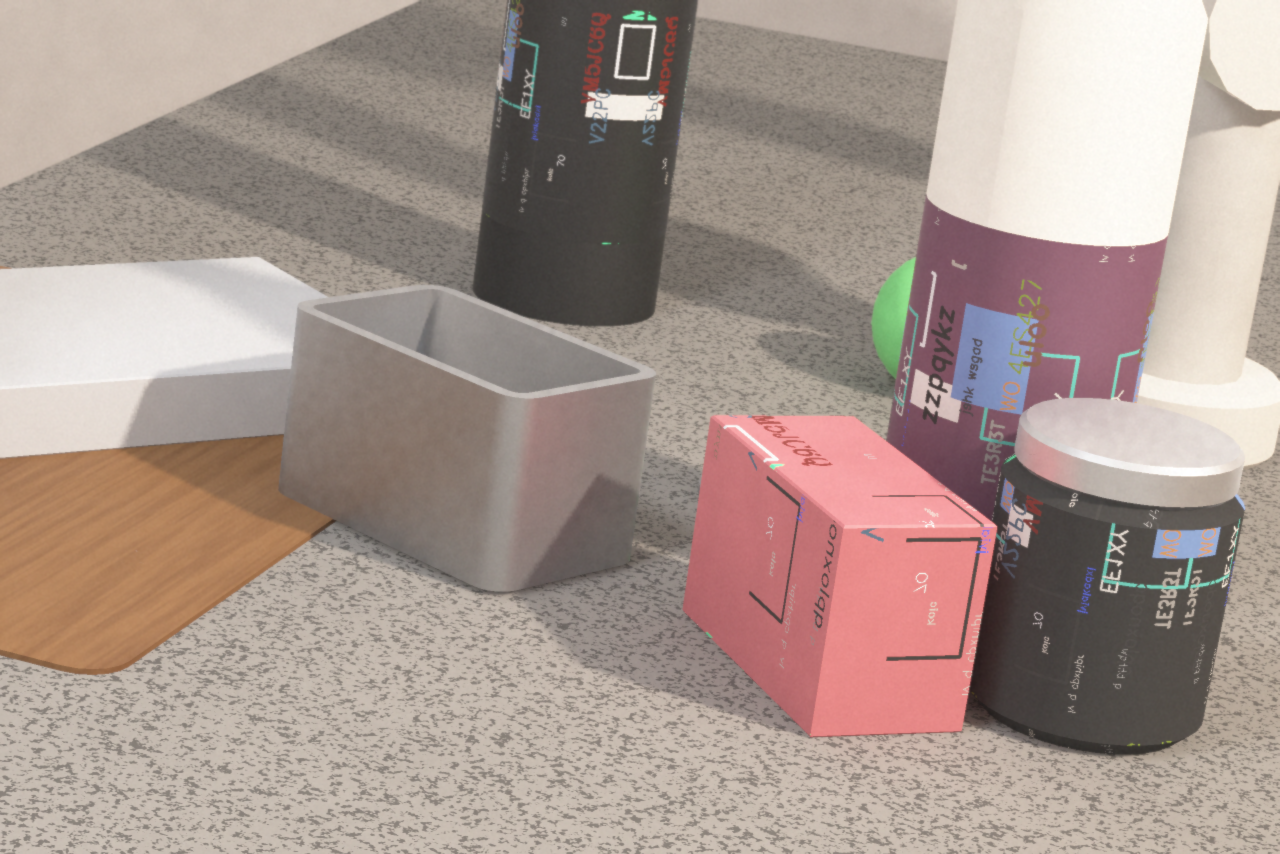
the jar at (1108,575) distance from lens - 109.2 cm
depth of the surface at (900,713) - 110.6 cm
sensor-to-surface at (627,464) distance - 121.0 cm
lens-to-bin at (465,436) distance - 117.6 cm
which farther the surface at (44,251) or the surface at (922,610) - the surface at (44,251)
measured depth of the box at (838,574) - 107.8 cm
